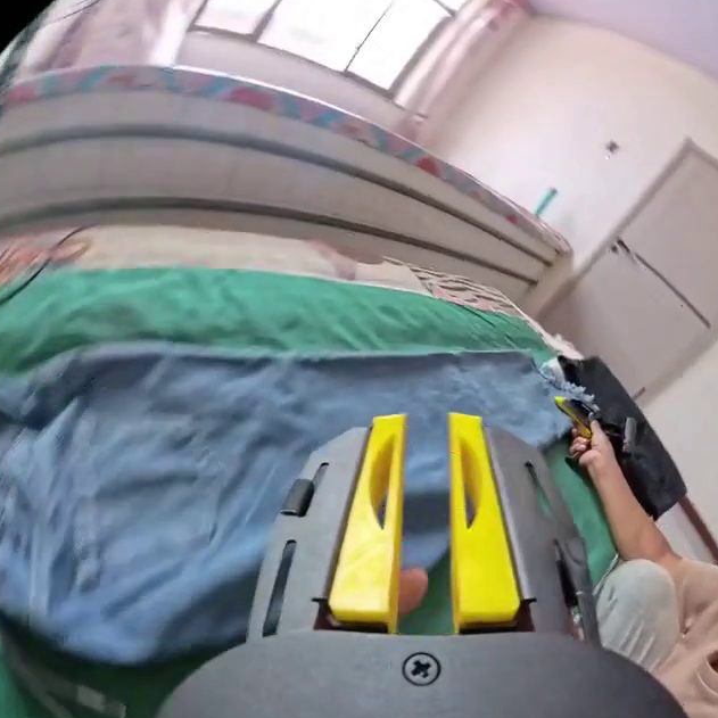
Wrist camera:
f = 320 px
Any idea how far the spot at x=533, y=148 is from the green cover @ x=223, y=312? A rough figure will do.
Answer: About 3.6m, straight-line.
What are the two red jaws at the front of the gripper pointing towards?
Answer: The gripper's jaws are yellow, not red, and they point towards the cloth laid out on the bed.
Range to the blue denim shorts @ x=166, y=505? A rough figure will do.
Answer: Its depth is about 0.3m.
Tell me the distance from the viewpoint to the green cover @ x=223, y=312. A rough figure will do.
Answer: Close to 0.6m.
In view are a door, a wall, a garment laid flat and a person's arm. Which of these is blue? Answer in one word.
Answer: Garment
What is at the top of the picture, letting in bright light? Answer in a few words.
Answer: a window with curtains
Distance of the spot at x=517, y=171 from the lens? A rough figure will do.
Answer: It's about 2.8m away.
